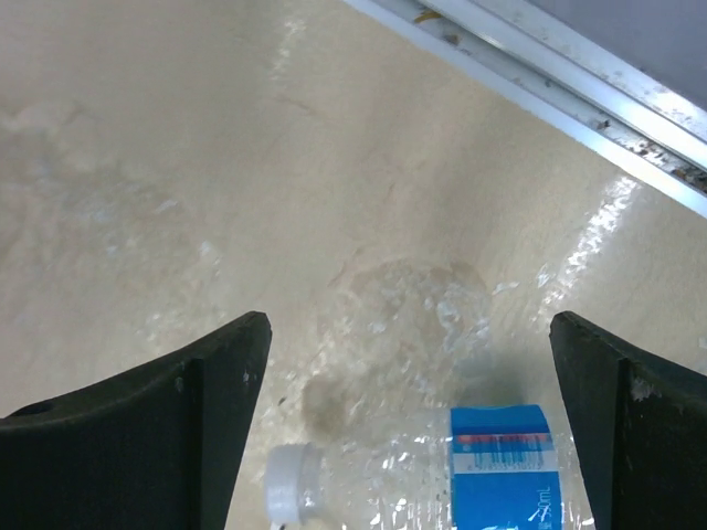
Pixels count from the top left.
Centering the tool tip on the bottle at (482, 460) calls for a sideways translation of 27 mm right.
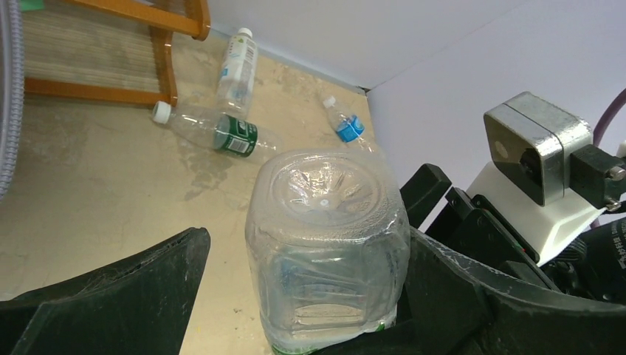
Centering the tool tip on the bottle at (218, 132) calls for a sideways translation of 158 mm left.
